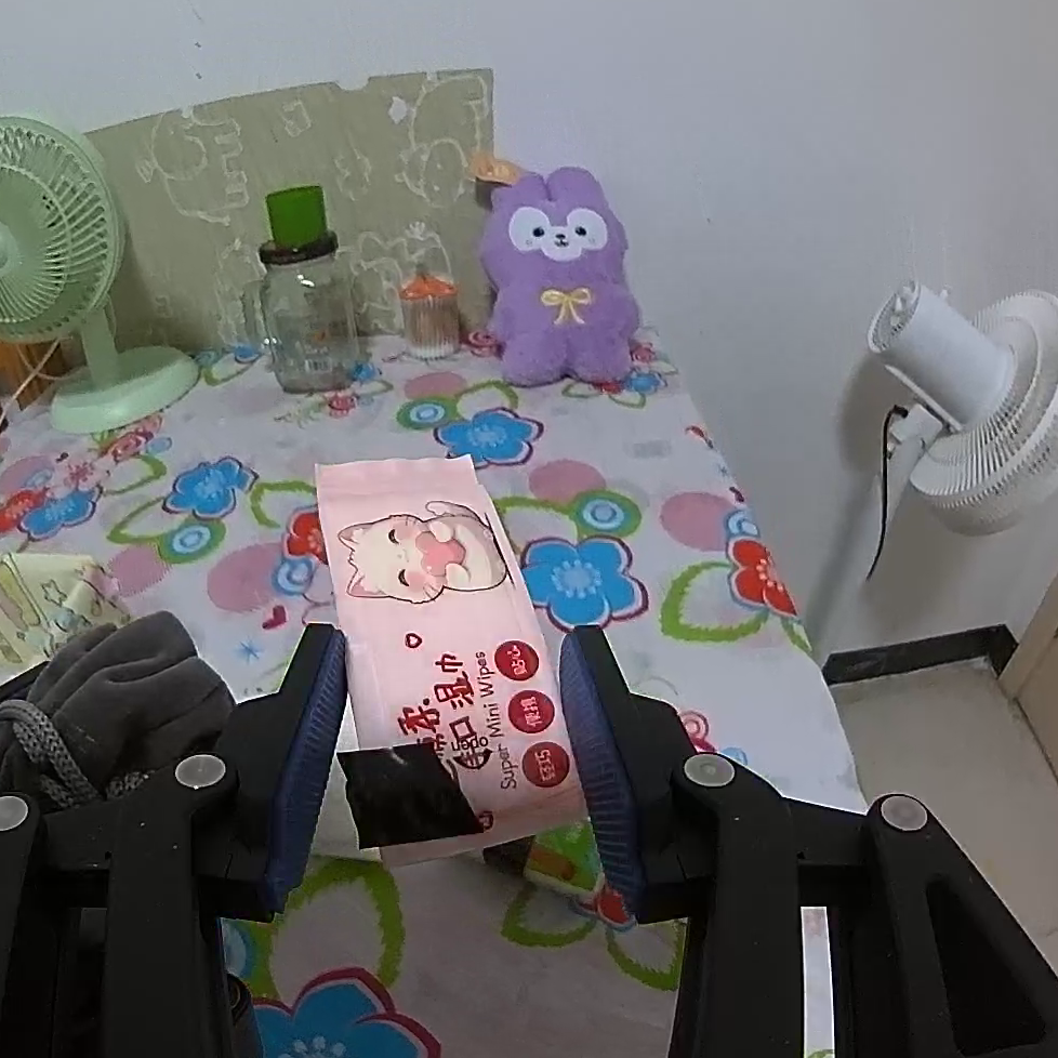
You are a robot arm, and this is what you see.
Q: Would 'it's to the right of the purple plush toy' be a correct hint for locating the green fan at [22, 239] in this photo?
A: no
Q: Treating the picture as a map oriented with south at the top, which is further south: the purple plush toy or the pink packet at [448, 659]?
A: the purple plush toy
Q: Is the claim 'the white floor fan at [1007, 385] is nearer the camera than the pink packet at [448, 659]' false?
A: yes
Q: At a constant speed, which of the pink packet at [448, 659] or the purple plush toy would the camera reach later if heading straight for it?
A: the purple plush toy
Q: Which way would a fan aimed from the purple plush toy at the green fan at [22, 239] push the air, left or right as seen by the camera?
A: left
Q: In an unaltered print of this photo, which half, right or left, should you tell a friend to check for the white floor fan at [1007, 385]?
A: right
